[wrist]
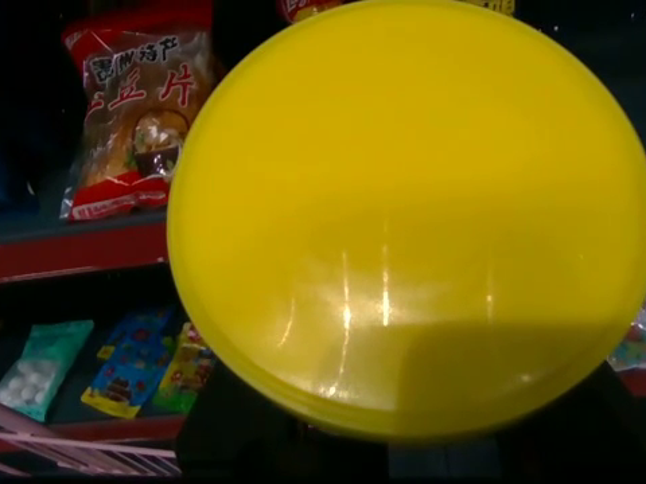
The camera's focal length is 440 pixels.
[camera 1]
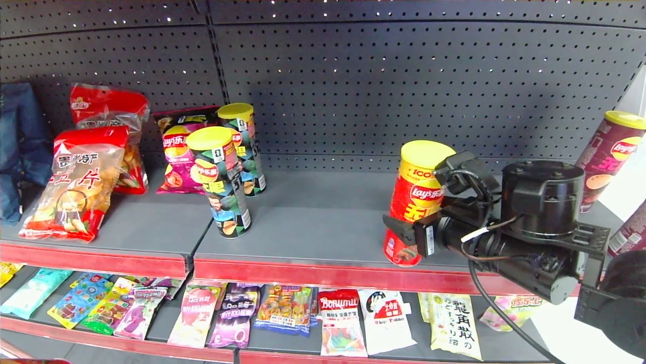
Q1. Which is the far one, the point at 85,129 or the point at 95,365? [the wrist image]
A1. point at 95,365

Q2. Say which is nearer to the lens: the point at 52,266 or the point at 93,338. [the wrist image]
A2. point at 52,266

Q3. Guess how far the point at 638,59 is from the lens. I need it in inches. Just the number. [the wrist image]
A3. 19.7

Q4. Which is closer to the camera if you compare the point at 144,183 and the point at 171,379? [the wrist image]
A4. point at 144,183

